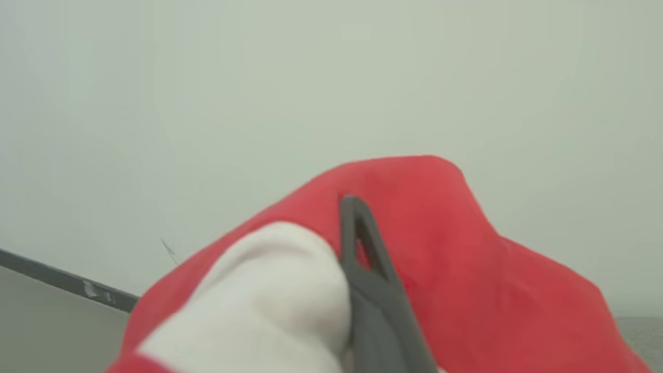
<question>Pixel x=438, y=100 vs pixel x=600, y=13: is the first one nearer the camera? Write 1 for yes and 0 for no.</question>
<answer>0</answer>
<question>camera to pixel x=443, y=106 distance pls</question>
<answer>Roughly 41.2 centimetres.</answer>
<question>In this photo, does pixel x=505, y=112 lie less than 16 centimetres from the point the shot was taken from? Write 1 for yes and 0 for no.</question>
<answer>0</answer>
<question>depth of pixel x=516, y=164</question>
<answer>It's roughly 41.4 centimetres from the lens.</answer>
